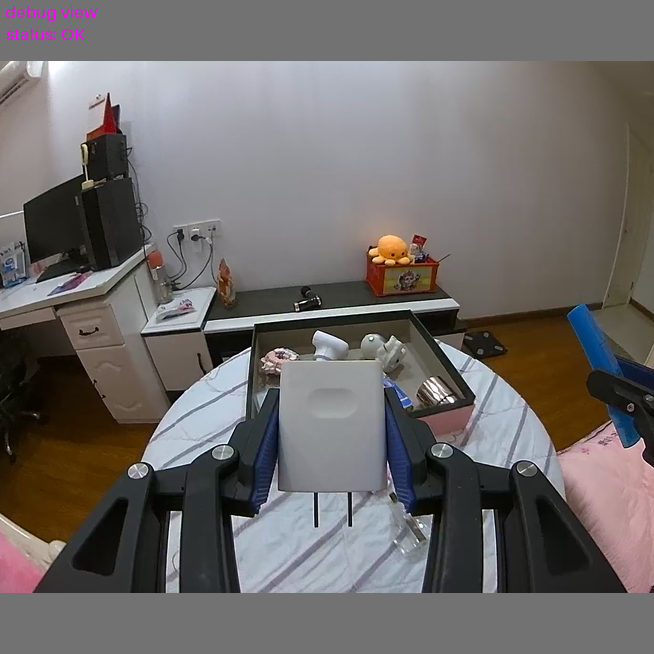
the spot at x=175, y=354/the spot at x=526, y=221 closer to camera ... The spot at x=175, y=354
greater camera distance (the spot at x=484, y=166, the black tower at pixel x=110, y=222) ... The spot at x=484, y=166
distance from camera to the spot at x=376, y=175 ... 1.30 meters
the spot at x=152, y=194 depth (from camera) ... 1.15 meters
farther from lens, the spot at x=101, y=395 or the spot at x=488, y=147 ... The spot at x=488, y=147
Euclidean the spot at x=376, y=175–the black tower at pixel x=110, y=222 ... 1.25 meters
